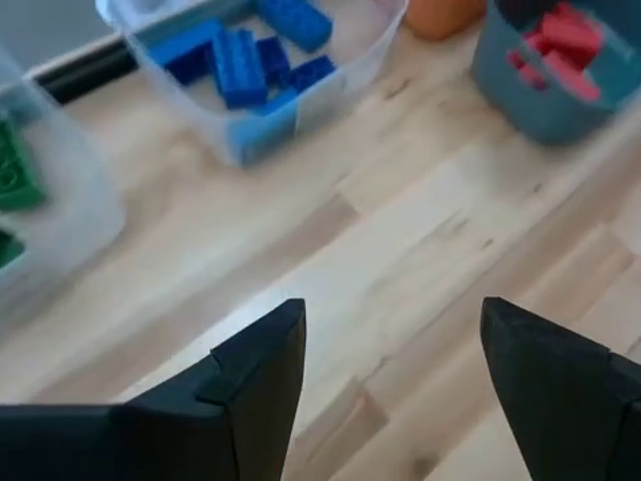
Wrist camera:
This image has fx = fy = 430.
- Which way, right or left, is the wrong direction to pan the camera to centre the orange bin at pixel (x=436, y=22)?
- Left.
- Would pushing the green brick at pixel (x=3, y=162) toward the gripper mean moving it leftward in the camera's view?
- No.
